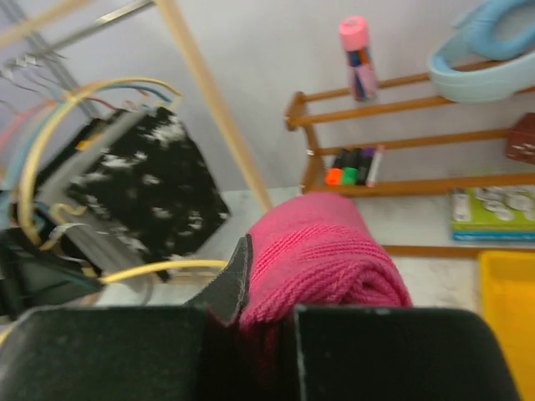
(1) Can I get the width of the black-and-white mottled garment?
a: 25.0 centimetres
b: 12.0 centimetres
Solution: a
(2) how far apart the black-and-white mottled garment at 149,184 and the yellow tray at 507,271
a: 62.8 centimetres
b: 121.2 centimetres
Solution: a
